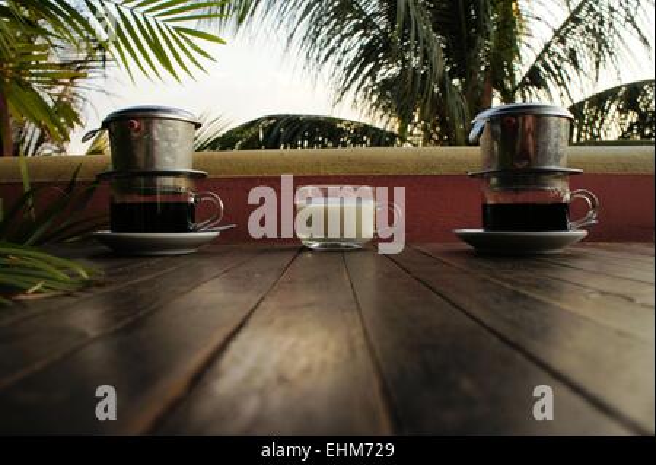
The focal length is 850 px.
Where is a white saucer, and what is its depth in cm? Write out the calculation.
Position in the image: (158, 241)
Edges: (96, 239), (233, 226)
Apparent size = √((233 - 96)² + (239 - 226)²) = 138 px
True size ≈ 12.2 cm
Distance = focal length · true size / apparent size = 850 · 12.2 / 138 = 75.1 cm
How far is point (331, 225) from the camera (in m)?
0.812
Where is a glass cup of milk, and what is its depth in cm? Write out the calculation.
Position in the image: (336, 216)
Edges: (296, 217), (375, 215)
Apparent size = √((375 - 296)² + (217 - 215)²) = 79 px
True size ≈ 7.5 cm
Distance = focal length · true size / apparent size = 850 · 7.5 / 79 = 80.7 cm
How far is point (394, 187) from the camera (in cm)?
109.4
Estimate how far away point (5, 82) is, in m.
0.956
